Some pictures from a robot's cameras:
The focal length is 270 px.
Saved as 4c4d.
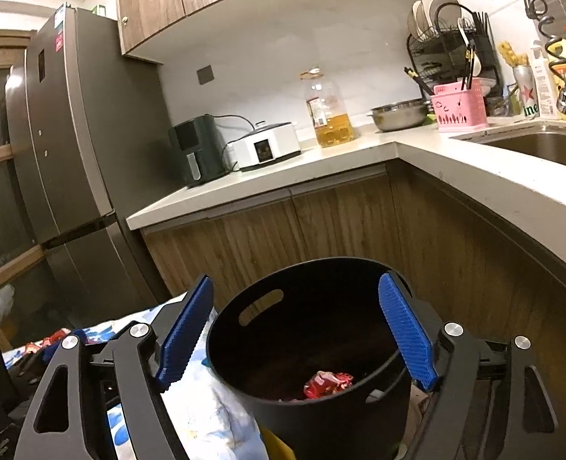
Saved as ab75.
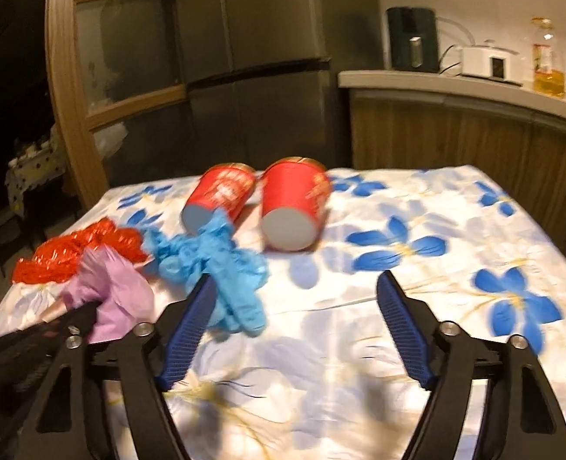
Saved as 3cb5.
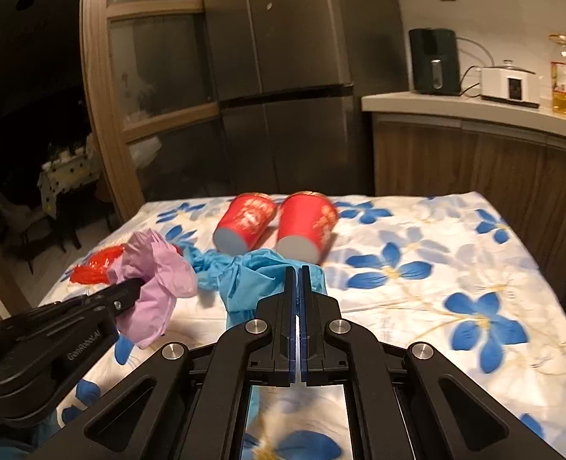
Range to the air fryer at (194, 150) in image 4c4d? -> 1.085 m.
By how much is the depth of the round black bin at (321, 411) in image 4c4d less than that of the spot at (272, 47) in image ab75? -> 0.522 m.
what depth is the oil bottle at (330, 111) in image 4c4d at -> 0.973 m.
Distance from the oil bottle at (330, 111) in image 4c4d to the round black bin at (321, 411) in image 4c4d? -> 1.024 m.
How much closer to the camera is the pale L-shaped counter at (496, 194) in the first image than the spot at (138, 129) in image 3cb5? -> 0.758 m.
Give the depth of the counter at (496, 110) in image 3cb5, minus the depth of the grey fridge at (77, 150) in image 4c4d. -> -0.192 m.
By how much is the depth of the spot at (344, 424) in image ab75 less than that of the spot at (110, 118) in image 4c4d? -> 0.727 m.
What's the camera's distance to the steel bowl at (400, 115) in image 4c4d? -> 0.907 m.
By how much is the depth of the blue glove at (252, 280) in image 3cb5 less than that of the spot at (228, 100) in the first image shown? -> 1.073 m.
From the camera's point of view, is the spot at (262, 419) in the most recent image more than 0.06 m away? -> Yes.
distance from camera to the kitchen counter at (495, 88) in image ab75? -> 0.468 m.
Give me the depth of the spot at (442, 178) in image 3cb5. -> 0.741 m.
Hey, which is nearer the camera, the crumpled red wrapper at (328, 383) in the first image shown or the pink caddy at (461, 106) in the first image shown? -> The crumpled red wrapper.
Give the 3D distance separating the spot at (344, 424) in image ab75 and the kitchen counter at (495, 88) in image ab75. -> 0.809 m.
